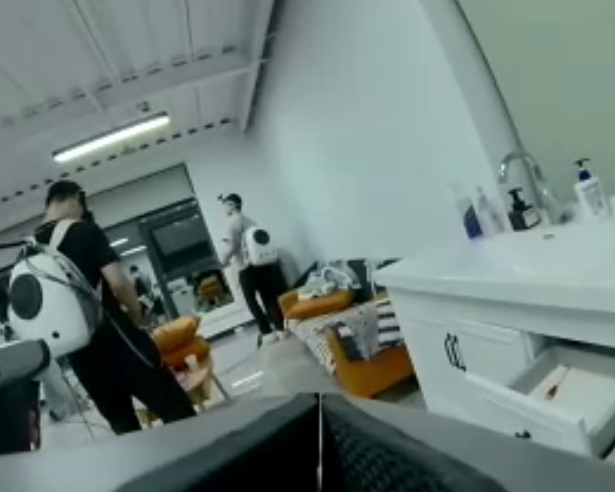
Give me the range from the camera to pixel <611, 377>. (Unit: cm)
57.9 centimetres
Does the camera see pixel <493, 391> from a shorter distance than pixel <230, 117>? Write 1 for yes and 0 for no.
1
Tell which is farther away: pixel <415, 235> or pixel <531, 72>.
Pixel <415, 235>
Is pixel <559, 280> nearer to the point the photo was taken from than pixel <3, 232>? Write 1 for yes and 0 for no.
1
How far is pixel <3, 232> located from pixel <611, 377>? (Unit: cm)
555.7 centimetres
